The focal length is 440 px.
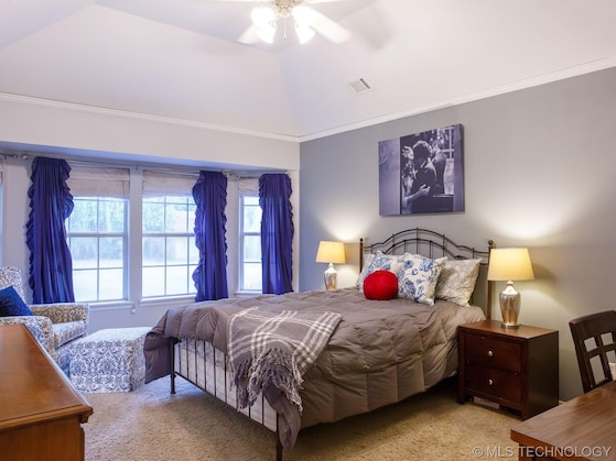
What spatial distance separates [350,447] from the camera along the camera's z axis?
2642 mm

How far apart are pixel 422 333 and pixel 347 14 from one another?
2.63m

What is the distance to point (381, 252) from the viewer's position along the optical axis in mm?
4432

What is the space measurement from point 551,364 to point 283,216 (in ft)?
11.5

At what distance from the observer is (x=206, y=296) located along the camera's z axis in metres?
5.47

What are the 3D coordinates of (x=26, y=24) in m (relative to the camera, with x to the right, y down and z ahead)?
(-2.07, -1.52, 3.32)

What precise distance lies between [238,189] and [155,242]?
123cm

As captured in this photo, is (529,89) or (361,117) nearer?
(529,89)

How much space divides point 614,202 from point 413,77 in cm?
194

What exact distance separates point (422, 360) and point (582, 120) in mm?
2106

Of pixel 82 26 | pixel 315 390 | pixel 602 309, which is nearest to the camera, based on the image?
pixel 315 390

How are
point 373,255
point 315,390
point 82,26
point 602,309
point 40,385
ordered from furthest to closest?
point 373,255 → point 82,26 → point 602,309 → point 315,390 → point 40,385

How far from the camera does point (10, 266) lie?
4.33 metres

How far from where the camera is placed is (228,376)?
2834mm

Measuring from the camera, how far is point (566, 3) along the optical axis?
2.82 metres

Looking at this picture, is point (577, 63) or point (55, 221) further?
point (55, 221)

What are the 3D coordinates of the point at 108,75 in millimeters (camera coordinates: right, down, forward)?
(-1820, -1420, 4075)

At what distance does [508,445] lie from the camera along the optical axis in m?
2.64

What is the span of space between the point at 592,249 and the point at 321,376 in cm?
218

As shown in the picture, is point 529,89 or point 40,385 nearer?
point 40,385

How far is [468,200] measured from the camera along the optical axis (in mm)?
3875

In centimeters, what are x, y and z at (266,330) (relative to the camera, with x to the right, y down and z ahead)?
(-24, 58, 256)

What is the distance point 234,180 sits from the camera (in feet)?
19.1
